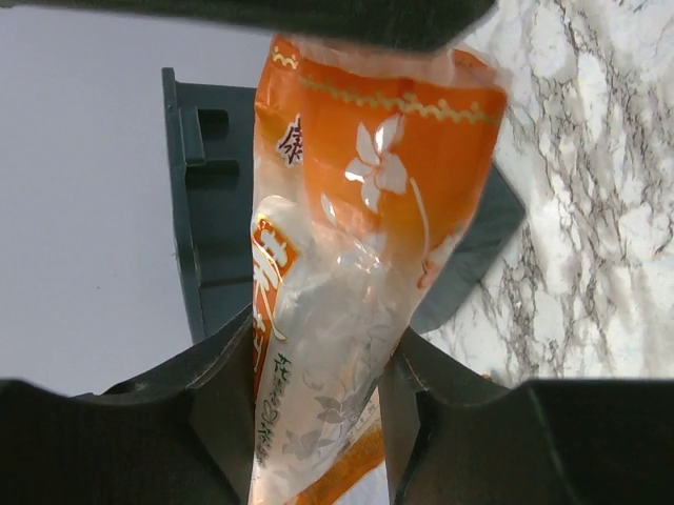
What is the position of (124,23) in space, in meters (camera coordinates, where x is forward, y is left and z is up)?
(0.637, 0.337, 0.366)

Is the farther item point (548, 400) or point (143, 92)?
point (143, 92)

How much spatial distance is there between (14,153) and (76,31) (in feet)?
0.676

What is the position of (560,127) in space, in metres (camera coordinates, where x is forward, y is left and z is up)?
(0.380, -0.205, 0.121)

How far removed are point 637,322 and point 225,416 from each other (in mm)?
362

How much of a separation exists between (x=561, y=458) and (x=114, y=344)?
2.414 ft

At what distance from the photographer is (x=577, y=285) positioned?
383mm

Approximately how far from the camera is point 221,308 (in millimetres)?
351

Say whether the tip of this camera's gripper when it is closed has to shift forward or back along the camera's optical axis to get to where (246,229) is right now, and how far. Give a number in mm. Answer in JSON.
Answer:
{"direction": "forward", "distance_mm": 173}

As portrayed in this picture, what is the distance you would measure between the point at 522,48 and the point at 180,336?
625mm

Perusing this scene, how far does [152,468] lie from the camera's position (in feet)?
0.194

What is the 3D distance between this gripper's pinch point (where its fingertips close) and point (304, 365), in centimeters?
4.9

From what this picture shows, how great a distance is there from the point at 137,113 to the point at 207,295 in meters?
0.466

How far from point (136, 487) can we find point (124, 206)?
2.226 feet

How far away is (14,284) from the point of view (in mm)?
604

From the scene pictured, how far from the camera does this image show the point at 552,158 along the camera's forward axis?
1.290 ft

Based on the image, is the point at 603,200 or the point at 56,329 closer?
the point at 603,200

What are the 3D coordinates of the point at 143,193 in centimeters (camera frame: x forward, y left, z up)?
(65.7, 31.5, 10.3)

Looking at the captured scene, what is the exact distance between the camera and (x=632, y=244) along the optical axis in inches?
12.93

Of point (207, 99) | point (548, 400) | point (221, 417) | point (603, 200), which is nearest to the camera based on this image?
point (548, 400)

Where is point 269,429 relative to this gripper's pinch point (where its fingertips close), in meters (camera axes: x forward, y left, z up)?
(-0.031, 0.014, -0.031)

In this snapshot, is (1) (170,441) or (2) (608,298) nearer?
(1) (170,441)

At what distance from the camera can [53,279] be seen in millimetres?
620

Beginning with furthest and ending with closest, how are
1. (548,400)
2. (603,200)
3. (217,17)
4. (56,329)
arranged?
(56,329), (603,200), (217,17), (548,400)

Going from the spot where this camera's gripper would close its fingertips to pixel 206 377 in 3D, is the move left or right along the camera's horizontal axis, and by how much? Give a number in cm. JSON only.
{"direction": "left", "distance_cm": 1.9}

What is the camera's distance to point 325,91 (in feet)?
0.247

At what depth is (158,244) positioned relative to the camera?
0.667 metres
